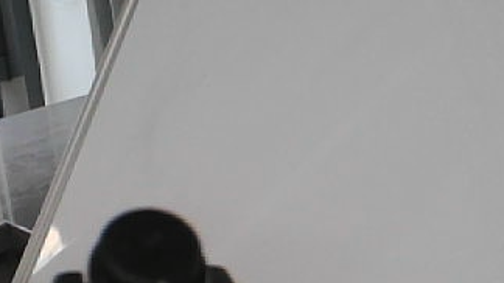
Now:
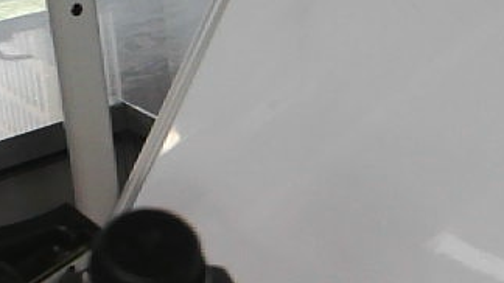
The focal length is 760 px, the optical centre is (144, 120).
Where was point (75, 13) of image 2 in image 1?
out of view
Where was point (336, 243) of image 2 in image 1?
out of view
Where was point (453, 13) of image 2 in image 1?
[257, 138]
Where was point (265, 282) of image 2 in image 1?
out of view
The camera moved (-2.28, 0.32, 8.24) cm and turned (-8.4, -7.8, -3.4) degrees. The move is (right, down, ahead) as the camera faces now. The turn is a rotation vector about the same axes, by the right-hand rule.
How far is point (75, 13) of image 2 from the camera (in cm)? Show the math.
Same point in image 1: out of view, so can't triangulate
Depth ≈ 60.0 cm
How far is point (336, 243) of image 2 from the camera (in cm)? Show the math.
Same point in image 1: out of view, so can't triangulate
Depth ≈ 45.4 cm
